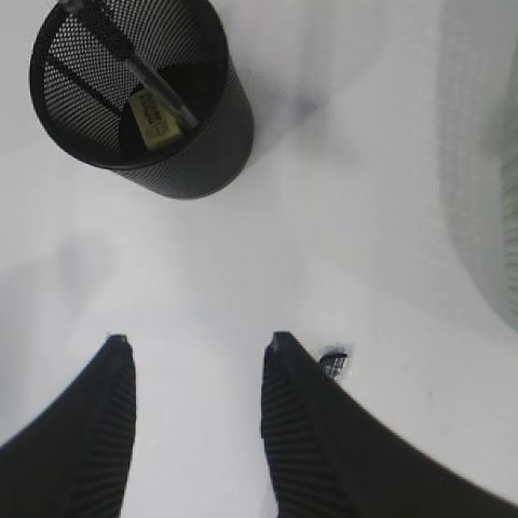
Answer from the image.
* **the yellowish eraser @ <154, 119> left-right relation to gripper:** left
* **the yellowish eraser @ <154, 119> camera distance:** 12 inches
